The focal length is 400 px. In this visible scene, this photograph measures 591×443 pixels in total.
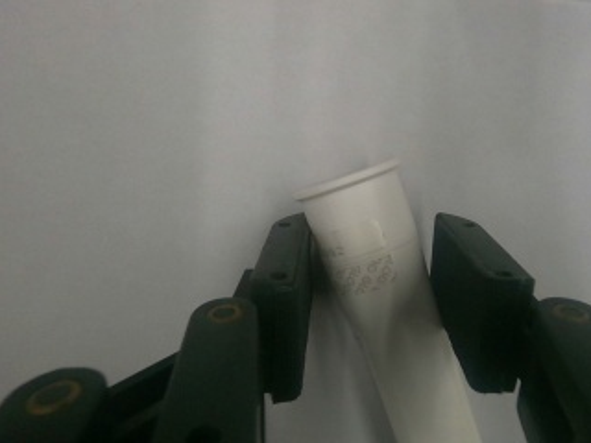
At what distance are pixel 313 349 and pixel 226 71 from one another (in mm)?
78

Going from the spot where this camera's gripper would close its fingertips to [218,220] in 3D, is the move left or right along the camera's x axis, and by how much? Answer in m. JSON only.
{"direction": "left", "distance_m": 0.038}

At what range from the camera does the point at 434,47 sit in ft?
0.35

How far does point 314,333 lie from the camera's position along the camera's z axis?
11.0 cm

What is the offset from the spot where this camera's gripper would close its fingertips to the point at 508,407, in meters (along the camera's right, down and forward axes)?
(0.044, 0.048, 0.001)

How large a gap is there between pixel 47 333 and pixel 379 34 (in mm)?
117

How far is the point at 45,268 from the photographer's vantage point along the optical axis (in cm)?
10.7

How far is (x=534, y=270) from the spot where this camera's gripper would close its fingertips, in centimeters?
5.2

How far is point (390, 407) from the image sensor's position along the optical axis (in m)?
0.08

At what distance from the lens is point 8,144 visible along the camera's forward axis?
104mm

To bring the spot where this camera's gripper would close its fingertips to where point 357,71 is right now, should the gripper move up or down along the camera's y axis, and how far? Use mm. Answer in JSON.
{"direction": "up", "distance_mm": 47}

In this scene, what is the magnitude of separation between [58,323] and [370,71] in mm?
105

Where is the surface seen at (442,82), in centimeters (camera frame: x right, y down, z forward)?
(4.0, -3.8, 10.7)

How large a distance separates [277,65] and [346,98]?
0.78 inches

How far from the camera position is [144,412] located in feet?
0.20

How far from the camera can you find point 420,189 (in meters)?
0.11

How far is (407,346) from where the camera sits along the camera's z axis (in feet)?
0.26

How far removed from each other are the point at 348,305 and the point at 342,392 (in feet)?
0.14

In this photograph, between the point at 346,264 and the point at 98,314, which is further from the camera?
the point at 98,314

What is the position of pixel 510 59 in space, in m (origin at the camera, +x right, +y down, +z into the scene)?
(0.060, -0.045, 0.107)

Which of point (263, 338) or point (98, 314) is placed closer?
point (263, 338)

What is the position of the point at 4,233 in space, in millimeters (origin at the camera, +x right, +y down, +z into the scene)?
(-72, 3, 106)

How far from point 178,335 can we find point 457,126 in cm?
9.4

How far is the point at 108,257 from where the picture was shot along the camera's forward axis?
10.7cm
